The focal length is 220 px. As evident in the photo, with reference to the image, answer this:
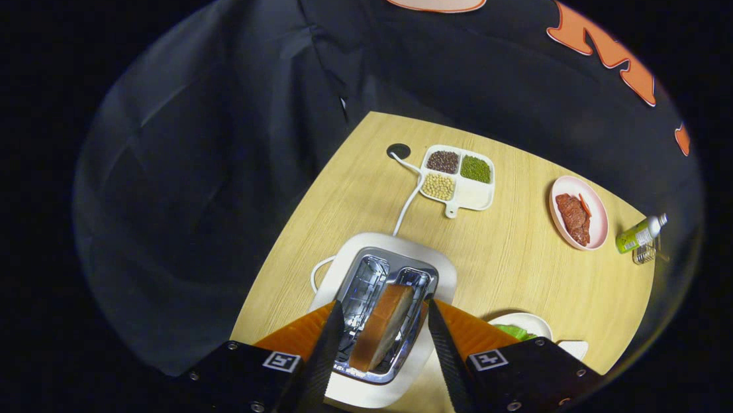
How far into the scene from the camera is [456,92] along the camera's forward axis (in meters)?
0.529

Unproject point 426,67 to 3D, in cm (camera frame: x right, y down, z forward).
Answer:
(16.5, -48.7, 51.1)

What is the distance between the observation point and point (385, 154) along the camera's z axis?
0.503m

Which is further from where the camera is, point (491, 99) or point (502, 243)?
point (491, 99)

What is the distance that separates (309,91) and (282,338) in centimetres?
80.5

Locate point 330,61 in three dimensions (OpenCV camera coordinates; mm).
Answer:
(-138, -572, 584)

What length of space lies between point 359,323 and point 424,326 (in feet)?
0.202

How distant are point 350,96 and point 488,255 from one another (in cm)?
77.3

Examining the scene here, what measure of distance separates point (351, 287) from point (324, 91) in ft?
2.493

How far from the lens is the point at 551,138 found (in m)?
0.421

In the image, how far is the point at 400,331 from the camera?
0.534 ft

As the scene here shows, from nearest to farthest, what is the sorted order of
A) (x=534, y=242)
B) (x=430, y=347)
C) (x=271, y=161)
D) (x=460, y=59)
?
(x=430, y=347) < (x=534, y=242) < (x=460, y=59) < (x=271, y=161)

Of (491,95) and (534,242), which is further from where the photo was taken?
(491,95)

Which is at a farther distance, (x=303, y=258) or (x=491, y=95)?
(x=491, y=95)

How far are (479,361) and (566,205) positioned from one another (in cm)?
49.2

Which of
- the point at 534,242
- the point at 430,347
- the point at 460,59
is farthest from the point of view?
the point at 460,59

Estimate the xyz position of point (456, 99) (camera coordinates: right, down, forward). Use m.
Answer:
(0.265, -0.384, 0.550)

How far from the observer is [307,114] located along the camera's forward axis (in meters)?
0.729

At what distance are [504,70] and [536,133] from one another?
0.755 feet

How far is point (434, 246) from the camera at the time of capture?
366mm

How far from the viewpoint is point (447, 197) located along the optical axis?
0.396m

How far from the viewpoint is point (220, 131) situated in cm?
53.5

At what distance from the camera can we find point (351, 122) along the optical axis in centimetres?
85.3
